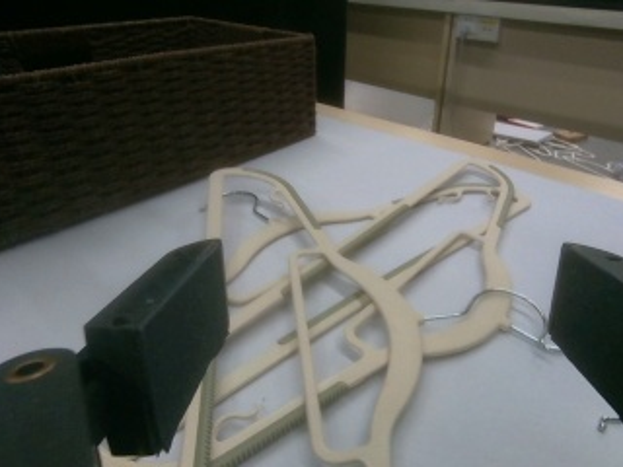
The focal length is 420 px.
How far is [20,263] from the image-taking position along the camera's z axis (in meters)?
0.336

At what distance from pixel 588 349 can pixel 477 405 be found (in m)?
0.150

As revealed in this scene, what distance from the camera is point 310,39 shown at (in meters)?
0.489

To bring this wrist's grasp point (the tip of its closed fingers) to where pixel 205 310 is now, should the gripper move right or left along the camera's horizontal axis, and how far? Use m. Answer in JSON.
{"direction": "left", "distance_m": 0.041}

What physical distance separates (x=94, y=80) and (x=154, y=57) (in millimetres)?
54

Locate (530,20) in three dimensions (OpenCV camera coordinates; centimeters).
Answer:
(76.9, -75.0, 141.3)

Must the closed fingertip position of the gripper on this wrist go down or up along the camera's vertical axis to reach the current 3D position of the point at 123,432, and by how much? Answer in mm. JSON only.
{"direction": "down", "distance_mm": 25}

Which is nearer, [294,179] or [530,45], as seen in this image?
[294,179]

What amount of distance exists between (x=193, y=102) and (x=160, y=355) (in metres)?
0.382

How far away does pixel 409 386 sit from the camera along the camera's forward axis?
0.224 m

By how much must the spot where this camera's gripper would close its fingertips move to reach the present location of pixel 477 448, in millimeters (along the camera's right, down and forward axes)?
(60, 96, 82)

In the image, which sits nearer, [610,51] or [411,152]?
[411,152]

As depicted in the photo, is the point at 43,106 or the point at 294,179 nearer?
the point at 43,106

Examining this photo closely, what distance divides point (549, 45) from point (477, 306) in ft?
4.998

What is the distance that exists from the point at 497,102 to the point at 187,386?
1.832 m

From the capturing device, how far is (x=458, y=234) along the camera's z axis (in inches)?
13.46

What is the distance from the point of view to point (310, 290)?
0.297 metres

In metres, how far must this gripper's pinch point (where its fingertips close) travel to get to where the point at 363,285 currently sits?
0.186

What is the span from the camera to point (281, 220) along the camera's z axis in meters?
0.373

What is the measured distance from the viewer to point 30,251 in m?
0.348

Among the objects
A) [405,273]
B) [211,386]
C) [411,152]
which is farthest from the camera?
[411,152]

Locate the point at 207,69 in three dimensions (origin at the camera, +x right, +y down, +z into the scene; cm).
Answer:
(-9.7, -15.6, 41.0)

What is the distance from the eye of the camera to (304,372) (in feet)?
0.763

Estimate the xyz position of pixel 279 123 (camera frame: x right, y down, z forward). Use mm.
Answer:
(-36, -129, 500)

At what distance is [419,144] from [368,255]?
0.243 m

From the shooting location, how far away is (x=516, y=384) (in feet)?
0.727

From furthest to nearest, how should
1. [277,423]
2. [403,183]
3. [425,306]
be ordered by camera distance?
[403,183] → [425,306] → [277,423]
